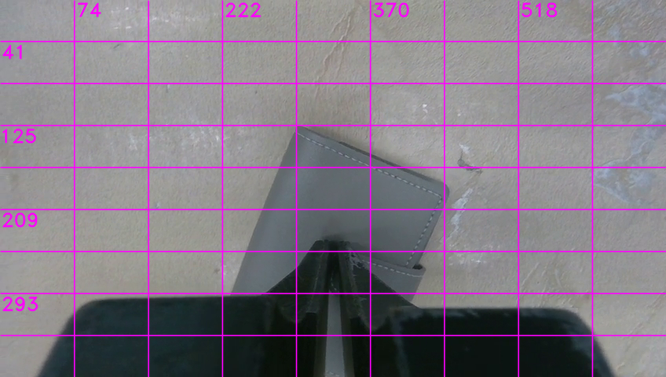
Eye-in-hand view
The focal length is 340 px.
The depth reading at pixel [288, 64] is sixteen centimetres.
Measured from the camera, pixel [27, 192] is seventeen centimetres away.
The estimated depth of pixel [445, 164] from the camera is sixteen centimetres.
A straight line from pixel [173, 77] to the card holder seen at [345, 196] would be ten centimetres long.
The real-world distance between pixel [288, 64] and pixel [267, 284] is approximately ten centimetres.
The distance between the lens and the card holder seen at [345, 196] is sixteen centimetres.
